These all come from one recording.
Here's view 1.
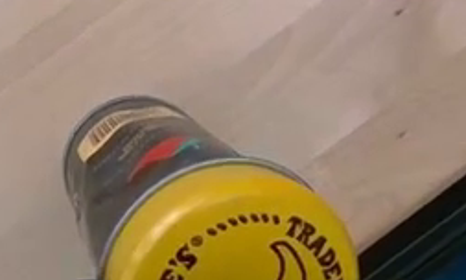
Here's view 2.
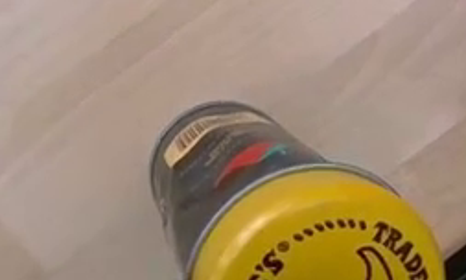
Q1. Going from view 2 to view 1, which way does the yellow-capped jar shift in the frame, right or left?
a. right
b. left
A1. b

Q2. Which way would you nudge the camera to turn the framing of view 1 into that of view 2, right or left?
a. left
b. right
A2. a

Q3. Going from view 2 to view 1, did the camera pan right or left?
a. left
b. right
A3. b

